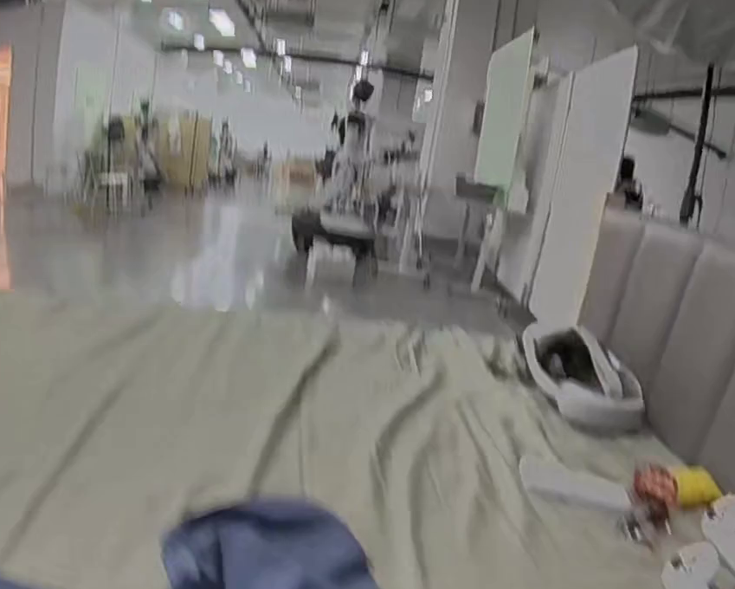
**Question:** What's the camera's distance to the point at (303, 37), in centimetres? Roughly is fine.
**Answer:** 673 centimetres

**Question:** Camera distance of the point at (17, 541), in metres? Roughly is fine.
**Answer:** 0.30 metres

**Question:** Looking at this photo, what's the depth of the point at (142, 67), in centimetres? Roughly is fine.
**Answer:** 635 centimetres

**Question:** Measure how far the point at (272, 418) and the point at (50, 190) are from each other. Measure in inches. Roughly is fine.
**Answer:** 269 inches

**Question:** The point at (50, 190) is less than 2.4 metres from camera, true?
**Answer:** No

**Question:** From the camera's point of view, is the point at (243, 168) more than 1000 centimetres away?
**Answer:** No

